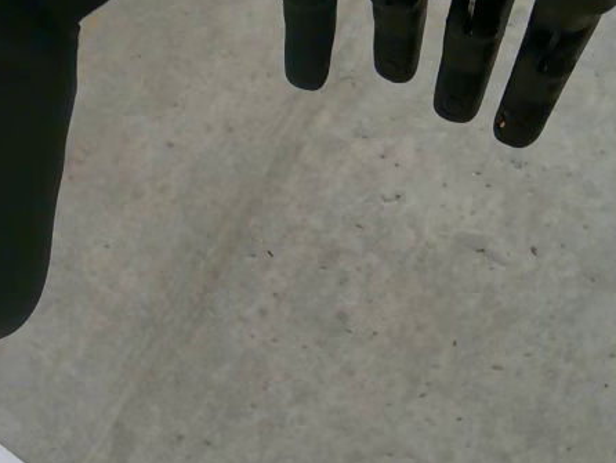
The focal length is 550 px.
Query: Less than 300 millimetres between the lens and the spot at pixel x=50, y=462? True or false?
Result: False.
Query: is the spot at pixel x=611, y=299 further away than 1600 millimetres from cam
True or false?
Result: False.
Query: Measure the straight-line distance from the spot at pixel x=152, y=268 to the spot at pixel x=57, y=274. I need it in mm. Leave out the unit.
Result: 147
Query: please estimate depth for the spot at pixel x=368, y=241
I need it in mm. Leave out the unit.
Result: 718
